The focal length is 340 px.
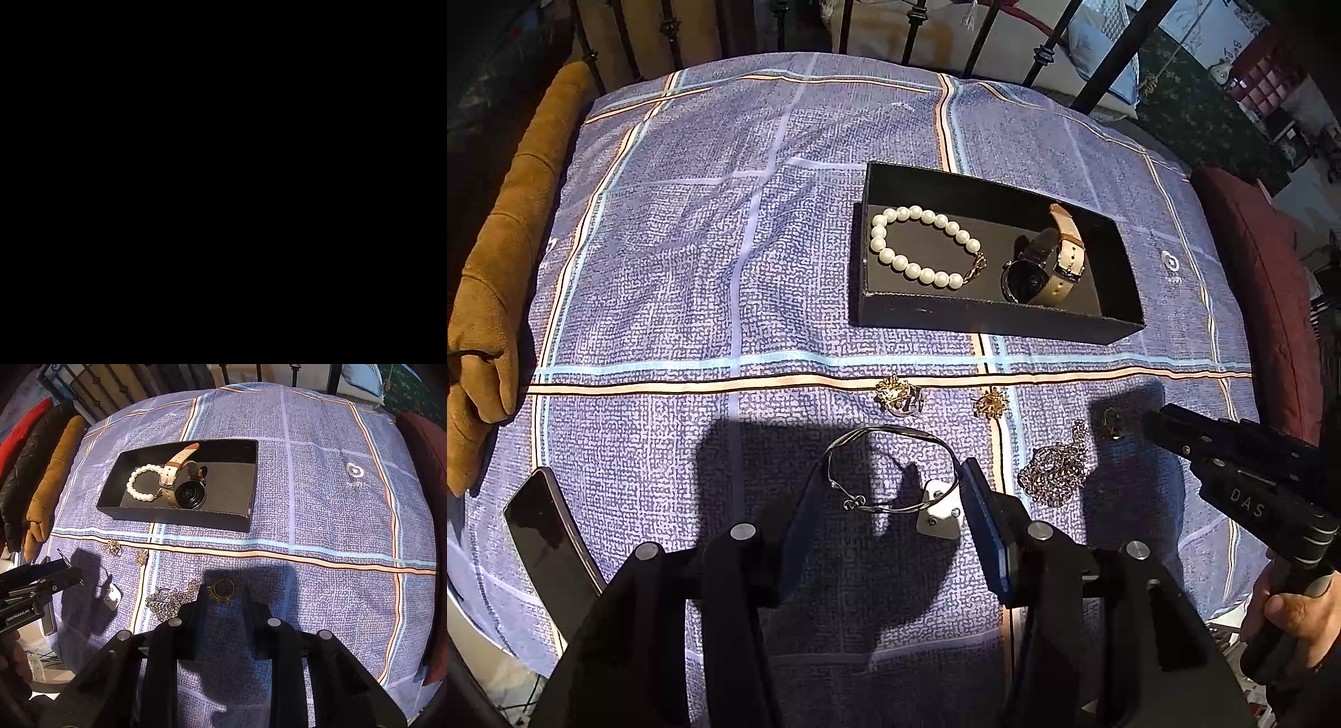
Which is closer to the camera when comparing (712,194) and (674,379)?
(674,379)

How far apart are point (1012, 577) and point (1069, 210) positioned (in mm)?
250

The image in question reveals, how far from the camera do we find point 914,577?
0.16 metres

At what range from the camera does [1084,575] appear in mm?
61

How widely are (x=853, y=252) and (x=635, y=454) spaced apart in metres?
0.18

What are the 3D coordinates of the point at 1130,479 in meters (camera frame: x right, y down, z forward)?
(0.177, 0.076, 0.202)

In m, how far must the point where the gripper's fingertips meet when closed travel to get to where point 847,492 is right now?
0.05

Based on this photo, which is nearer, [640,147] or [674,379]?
[674,379]

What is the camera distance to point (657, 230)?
18.6cm

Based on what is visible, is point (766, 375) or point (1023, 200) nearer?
point (766, 375)

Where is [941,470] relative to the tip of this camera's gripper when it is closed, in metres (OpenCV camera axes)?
(0.027, 0.017, 0.054)

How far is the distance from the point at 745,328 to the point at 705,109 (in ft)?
0.82

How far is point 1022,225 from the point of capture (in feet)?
0.78

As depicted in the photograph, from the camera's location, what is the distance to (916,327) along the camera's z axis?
202mm

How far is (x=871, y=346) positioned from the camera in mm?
196

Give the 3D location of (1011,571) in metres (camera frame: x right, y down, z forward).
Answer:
(0.027, 0.044, 0.065)

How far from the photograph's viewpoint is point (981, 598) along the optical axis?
164mm

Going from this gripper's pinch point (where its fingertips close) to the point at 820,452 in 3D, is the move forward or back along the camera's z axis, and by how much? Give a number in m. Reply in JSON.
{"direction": "forward", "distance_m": 0.044}

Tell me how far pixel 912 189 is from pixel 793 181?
0.09 m

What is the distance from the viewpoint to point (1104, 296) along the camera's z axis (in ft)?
0.77

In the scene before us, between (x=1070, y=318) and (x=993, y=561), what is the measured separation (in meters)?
0.17

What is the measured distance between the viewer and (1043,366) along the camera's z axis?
21.8cm

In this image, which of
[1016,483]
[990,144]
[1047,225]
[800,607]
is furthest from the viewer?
[990,144]

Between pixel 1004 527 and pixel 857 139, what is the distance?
0.923 feet

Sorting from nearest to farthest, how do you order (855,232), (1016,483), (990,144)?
1. (1016,483)
2. (855,232)
3. (990,144)

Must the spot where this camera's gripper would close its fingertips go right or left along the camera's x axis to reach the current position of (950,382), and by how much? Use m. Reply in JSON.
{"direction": "right", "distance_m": 0.034}

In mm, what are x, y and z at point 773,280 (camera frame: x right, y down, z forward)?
(-71, -58, 191)
